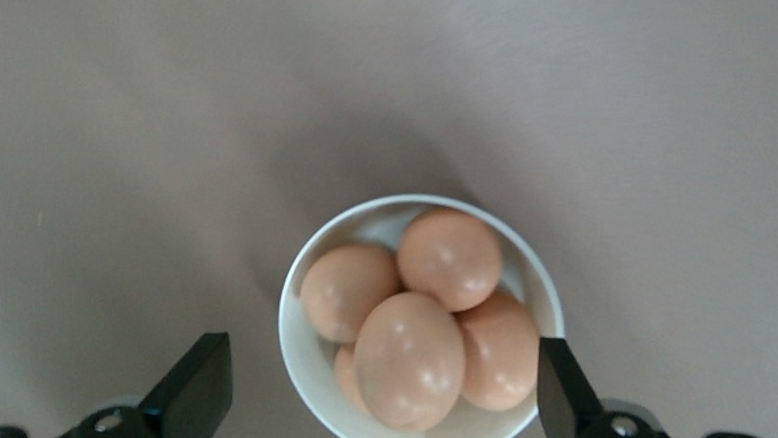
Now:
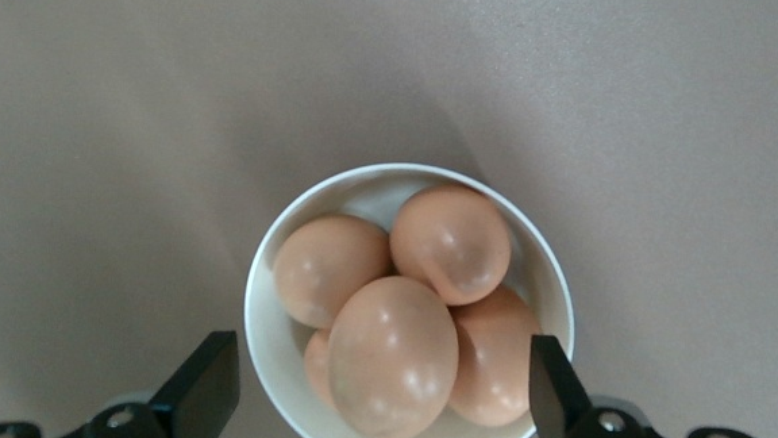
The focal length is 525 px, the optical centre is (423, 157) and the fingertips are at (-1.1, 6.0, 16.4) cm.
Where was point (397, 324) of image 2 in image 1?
[411, 333]
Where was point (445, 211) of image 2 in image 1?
[442, 232]
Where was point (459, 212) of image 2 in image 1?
[455, 232]
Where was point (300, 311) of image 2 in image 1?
[327, 330]
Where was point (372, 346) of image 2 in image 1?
[391, 354]
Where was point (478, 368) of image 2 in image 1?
[484, 362]
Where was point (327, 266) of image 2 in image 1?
[346, 290]
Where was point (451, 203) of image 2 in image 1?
[447, 224]
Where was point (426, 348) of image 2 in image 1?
[437, 350]
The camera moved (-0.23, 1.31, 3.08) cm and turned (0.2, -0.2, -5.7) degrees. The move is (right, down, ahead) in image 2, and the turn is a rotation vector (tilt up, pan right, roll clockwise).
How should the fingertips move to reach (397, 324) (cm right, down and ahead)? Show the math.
In image 1: (411, 333)
Lens distortion: small
With the camera's turn undone = (411, 333) rotated by (-0.2, 0.2, 5.7) degrees = (395, 333)
Shift in y = 333 - 324 = 9 px, too small to triangulate
Depth by eye ~ 16.0 cm
Right of the camera = (x - centre x) * depth / focal length = (397 - 423) * 16.0 / 525 = -0.8 cm
Down from the camera = (y - centre y) * depth / focal length = (324 - 157) * 16.0 / 525 = 5.1 cm
From the fingertips = (right, down, depth) - fingertips = (-0.8, 5.1, 16.0) - (-1.1, 6.0, 16.4) = (0.3, -0.9, -0.4) cm
Would the fingertips close on that exact spot? yes
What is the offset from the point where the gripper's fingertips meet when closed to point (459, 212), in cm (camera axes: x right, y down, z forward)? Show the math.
In image 1: (455, 232)
Lens distortion: small
With the camera's turn undone = (455, 232) rotated by (-0.2, 0.2, 5.7) degrees = (449, 237)
Shift in y = 237 - 212 = 25 px
Pixels from centre = 237 - 157 = 80 px
Depth = (focal length * move down - pixels from centre * move ahead) / shift = (525 * 1.31 - 80 * 3.08) / 25 = (687.75 - 246.4) / 25 = 441.35 / 25 = 17.7 cm
Right of the camera = (x - centre x) * depth / focal length = (459 - 423) * 17.7 / 525 = 1.2 cm
Down from the camera = (y - centre y) * depth / focal length = (212 - 157) * 17.7 / 525 = 1.9 cm
From the fingertips = (right, down, depth) - fingertips = (1.2, 1.9, 17.7) - (-1.1, 6.0, 16.4) = (2.3, -4.1, 1.3) cm
Would the fingertips close on that exact spot? no
